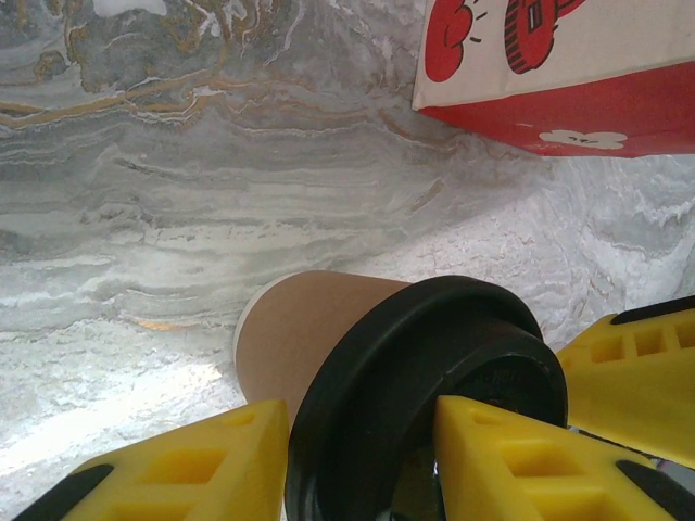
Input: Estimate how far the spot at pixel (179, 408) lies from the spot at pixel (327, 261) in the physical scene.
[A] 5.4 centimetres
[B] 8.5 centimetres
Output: [B] 8.5 centimetres
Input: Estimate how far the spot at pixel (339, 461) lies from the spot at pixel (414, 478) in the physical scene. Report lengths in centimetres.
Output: 1.6 centimetres
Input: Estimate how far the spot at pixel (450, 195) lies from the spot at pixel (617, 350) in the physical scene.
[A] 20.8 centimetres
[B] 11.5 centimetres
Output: [B] 11.5 centimetres
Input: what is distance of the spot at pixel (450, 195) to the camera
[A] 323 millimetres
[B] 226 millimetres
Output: [B] 226 millimetres
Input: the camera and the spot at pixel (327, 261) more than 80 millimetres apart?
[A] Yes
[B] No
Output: [A] Yes
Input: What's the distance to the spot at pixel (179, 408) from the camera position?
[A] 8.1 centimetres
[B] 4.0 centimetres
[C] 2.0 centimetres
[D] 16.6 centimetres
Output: [D] 16.6 centimetres
